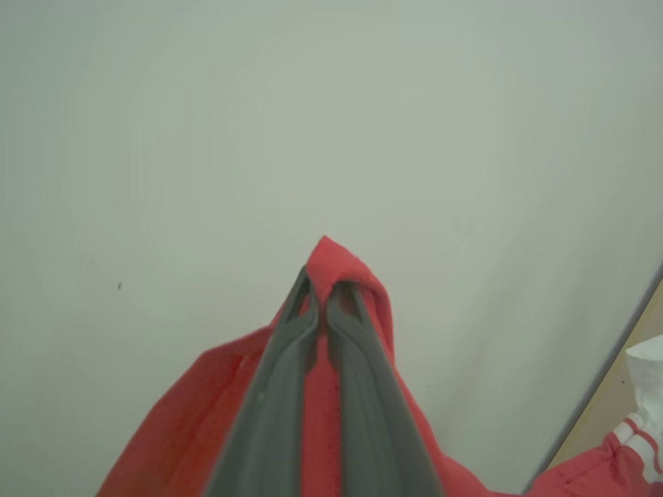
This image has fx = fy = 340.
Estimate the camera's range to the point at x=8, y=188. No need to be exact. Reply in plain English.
The scene depth at the point at x=8, y=188 is 27 centimeters.
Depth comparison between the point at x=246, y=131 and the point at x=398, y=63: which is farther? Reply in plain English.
Looking at the point at x=246, y=131 and the point at x=398, y=63, the one further back is the point at x=398, y=63.
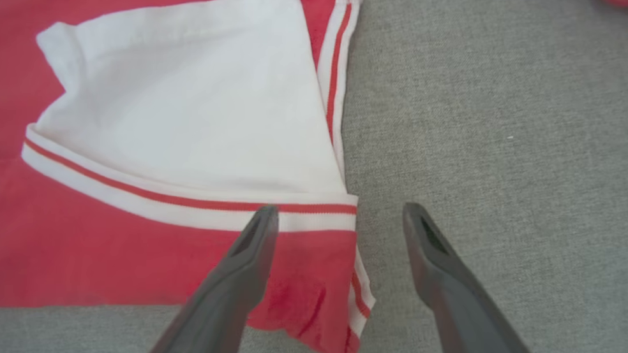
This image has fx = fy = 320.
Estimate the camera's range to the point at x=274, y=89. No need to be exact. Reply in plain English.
The scene depth at the point at x=274, y=89 is 16 centimeters.
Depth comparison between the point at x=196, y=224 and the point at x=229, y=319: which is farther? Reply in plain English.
Looking at the point at x=196, y=224 and the point at x=229, y=319, the one further back is the point at x=196, y=224.
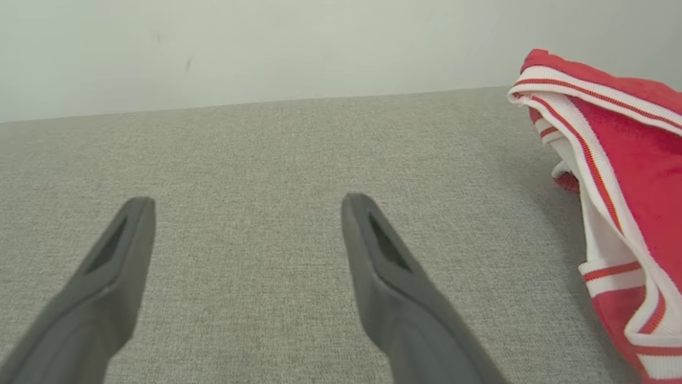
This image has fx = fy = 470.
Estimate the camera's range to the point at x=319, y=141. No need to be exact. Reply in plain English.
The scene depth at the point at x=319, y=141 is 37 centimeters.
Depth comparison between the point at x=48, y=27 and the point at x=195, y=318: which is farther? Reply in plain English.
Looking at the point at x=48, y=27 and the point at x=195, y=318, the one further back is the point at x=48, y=27.
